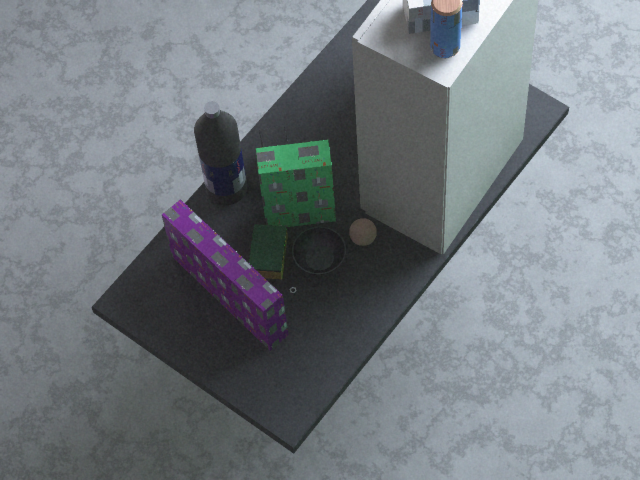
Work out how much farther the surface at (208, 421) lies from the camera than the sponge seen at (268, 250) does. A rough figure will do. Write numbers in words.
two feet
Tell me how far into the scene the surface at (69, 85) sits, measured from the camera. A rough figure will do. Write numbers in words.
fifteen feet
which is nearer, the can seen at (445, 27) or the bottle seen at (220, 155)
the can
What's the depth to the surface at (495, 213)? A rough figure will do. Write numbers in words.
fourteen feet
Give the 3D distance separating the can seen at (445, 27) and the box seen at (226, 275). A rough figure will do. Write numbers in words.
two feet
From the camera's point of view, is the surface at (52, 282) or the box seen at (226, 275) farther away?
the surface at (52, 282)
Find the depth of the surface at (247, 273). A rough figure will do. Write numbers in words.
eleven feet
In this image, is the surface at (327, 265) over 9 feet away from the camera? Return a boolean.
true
